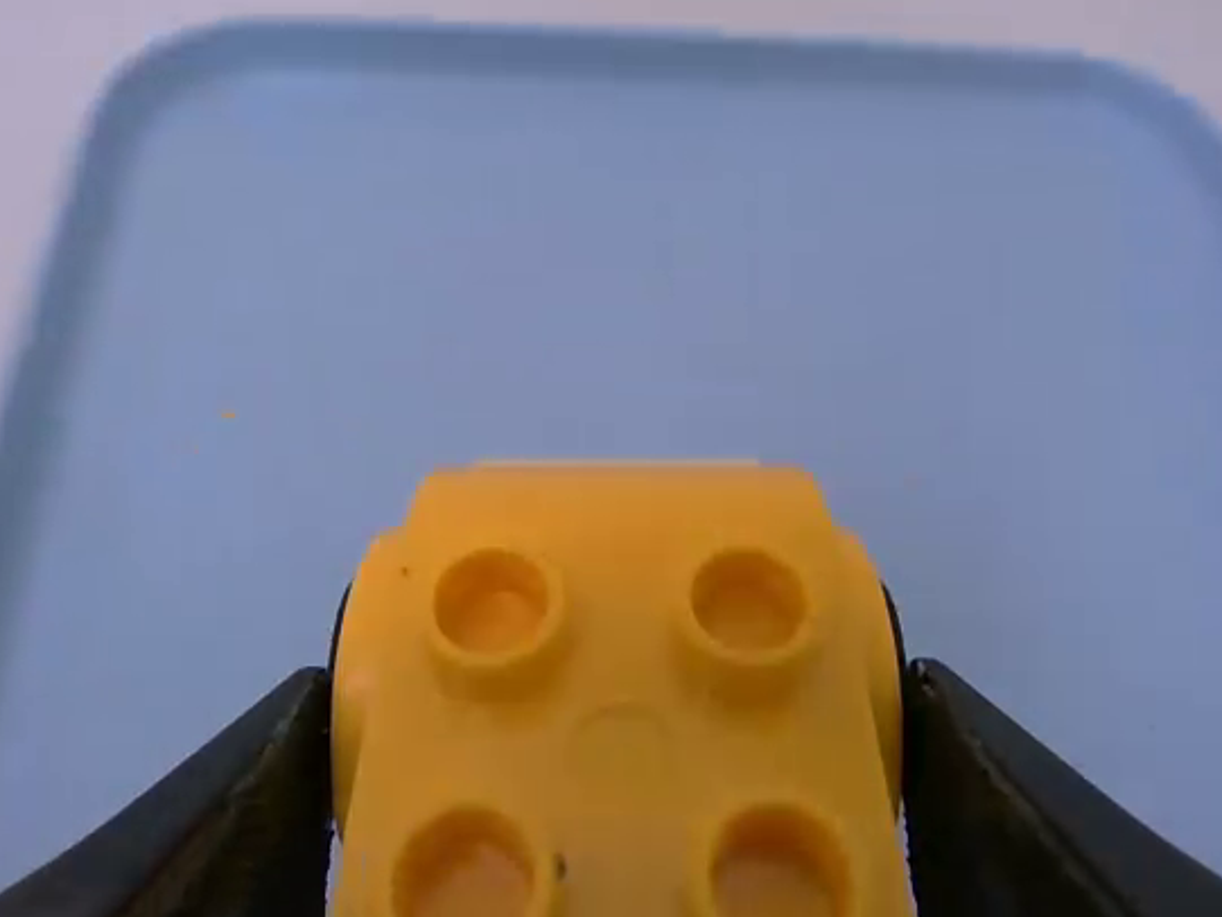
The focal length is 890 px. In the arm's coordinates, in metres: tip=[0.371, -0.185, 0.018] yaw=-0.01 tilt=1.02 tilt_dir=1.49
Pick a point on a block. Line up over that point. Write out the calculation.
Block: at (620, 746)
Going straight down, the gripper lands at: (623, 716)
Offset right in the image ≈ -0.002 m
Offset up in the image ≈ -0.006 m
Image right, in the arm's axes = (cos(yaw), sin(yaw)) = (cos(-0.01), sin(-0.01)) = (1.000, -0.010)
Image up, in the arm's axes = (-sin(yaw), cos(yaw)) = (0.010, 1.000)
Move = offset right × image right + offset up × image up = -0.002 × (1.000, -0.010) + (-0.006) × (0.010, 1.000) = (-0.002, -0.006) m
Goal = tip + move = (0.371, -0.185) + (-0.002, -0.006) = (0.369, -0.191) m
Distance to move = √((-0.002)² + (-0.006)²) = 0.006 m
Lined up before the move (within 0.02 m)? 0.006 < 0.02, so yes
